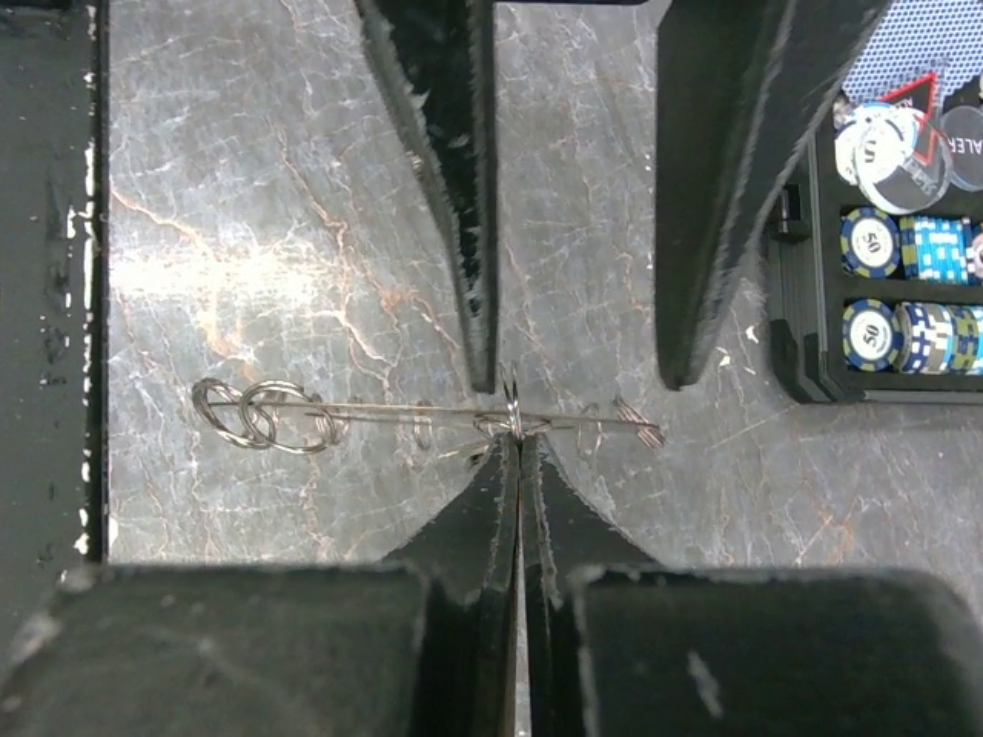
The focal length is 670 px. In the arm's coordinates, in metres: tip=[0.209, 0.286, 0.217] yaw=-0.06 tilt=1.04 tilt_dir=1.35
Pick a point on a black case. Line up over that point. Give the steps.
Black case: at (814, 287)
Spot straight below the gripper: (422, 454)
Error right in the picture ≈ 0.200 m
Error up in the picture ≈ 0.087 m
Picture right, in the arm's axes = (cos(yaw), sin(yaw)) = (cos(-0.06), sin(-0.06)) = (0.998, -0.060)
Picture up, in the arm's axes = (-sin(yaw), cos(yaw)) = (0.060, 0.998)
Move = error right · picture right + error up · picture up = 0.200 · (0.998, -0.060) + 0.087 · (0.060, 0.998) = (0.205, 0.075) m
Goal = tip + move = (0.209, 0.286) + (0.205, 0.075) = (0.414, 0.361) m
Length of the move = √(0.205² + 0.075²) = 0.218 m
Already lined up (within 0.02 m)? 0.218 ≥ 0.02, so no
